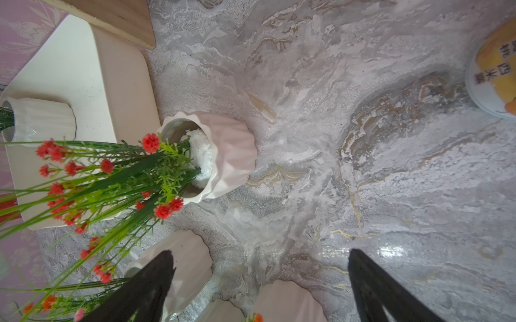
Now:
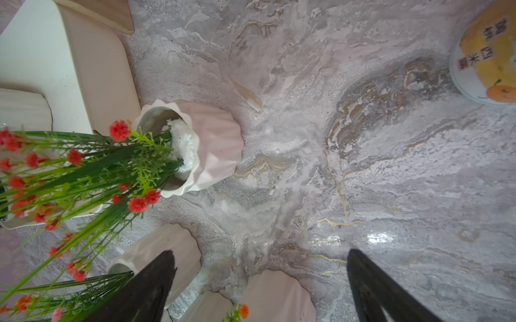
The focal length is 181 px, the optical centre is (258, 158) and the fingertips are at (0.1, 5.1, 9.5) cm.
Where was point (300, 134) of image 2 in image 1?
[313, 144]
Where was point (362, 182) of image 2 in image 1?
[377, 194]
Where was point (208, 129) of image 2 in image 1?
[225, 139]
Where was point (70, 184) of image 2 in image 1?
[102, 190]
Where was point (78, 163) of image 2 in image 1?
[109, 171]
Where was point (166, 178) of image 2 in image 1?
[184, 185]
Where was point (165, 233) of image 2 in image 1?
[179, 239]
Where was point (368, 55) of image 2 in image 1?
[381, 69]
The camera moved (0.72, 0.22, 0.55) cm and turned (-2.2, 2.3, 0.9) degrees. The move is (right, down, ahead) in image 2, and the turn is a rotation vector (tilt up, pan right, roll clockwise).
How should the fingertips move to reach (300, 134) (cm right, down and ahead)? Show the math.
In image 1: (313, 144)
Lens distortion: small
Without the rotation = (313, 144) rotated by (2.2, -2.3, -0.9) degrees = (305, 136)
Shift in x = 305 - 300 = 5 px, too small to triangulate
Depth by eye: about 19.9 cm
Right of the camera = (x - centre x) * depth / focal length = (300 - 258) * 19.9 / 181 = 4.6 cm
Down from the camera = (y - centre y) * depth / focal length = (134 - 158) * 19.9 / 181 = -2.6 cm
From the fingertips = (right, down, depth) - fingertips = (4.6, -2.6, 19.9) - (0.1, 5.1, 9.5) = (4.5, -7.7, 10.4) cm
Would the fingertips close on that exact spot? no
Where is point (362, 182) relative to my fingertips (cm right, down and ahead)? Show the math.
In image 1: (377, 194)
Lens distortion: small
Without the rotation = (377, 194) rotated by (2.2, -2.3, -0.9) degrees = (367, 184)
Shift in x = 367 - 362 = 5 px, too small to triangulate
Depth by eye: about 18.4 cm
Right of the camera = (x - centre x) * depth / focal length = (362 - 258) * 18.4 / 181 = 10.6 cm
Down from the camera = (y - centre y) * depth / focal length = (182 - 158) * 18.4 / 181 = 2.4 cm
From the fingertips = (right, down, depth) - fingertips = (10.6, 2.4, 18.4) - (0.1, 5.1, 9.5) = (10.5, -2.7, 8.9) cm
Would the fingertips close on that exact spot? no
